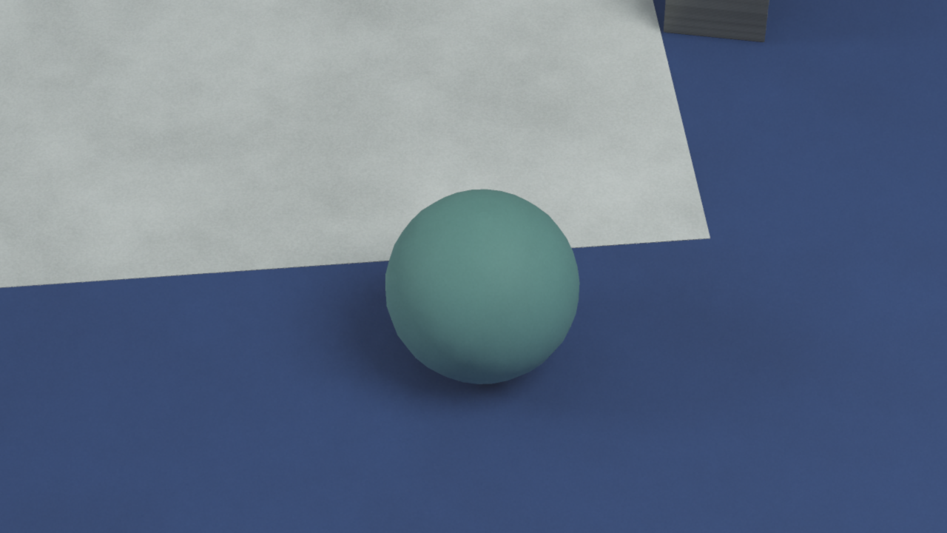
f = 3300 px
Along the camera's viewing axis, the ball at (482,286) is 37 in out.
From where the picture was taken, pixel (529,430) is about 38 in away.
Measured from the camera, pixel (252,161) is 41 in away.
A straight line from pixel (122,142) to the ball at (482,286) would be 7 in long.
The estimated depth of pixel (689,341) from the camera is 39 in.
